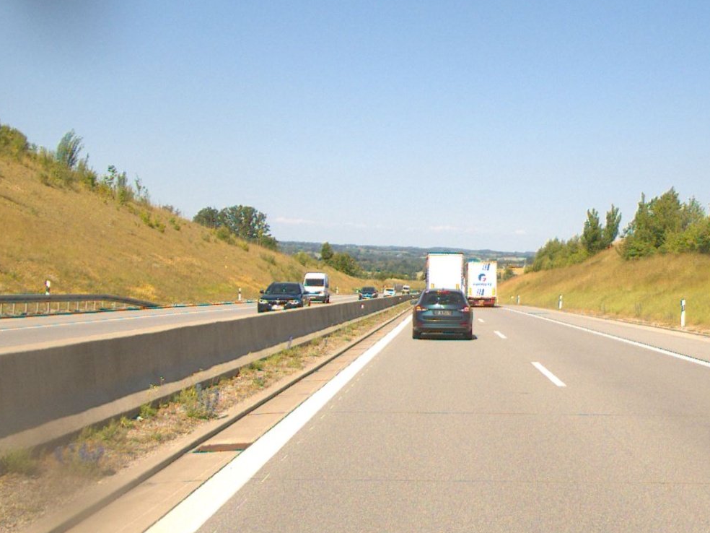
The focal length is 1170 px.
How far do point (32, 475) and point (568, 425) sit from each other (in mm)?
6090

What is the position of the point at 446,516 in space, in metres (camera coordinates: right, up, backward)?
(0.62, -1.61, -7.83)

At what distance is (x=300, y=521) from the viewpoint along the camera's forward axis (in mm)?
7701

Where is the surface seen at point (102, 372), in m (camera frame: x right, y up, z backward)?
(-2.53, -1.02, -12.08)

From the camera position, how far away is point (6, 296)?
171ft

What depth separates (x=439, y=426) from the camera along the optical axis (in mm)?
12842

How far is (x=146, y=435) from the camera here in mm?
11875

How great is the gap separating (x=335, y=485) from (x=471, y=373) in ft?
39.4

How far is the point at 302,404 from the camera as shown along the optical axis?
15.2 m

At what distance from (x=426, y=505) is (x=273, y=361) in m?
13.7

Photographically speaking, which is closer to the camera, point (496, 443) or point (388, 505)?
point (388, 505)

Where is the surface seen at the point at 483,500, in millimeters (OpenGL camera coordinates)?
(935, -1627, -8453)

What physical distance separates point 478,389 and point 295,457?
23.8ft

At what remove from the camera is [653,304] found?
63498 millimetres

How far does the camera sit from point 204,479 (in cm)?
955

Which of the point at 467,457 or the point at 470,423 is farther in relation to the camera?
the point at 470,423

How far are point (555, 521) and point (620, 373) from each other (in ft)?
45.5

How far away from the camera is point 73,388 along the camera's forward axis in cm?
1116

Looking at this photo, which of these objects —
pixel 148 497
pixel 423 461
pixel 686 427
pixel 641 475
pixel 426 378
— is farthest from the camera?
pixel 426 378

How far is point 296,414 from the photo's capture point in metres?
14.0

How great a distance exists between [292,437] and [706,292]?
49.6 metres

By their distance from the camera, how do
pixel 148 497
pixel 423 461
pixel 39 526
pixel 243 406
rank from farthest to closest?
pixel 243 406
pixel 423 461
pixel 148 497
pixel 39 526

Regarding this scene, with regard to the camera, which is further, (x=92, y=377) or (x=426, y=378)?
(x=426, y=378)
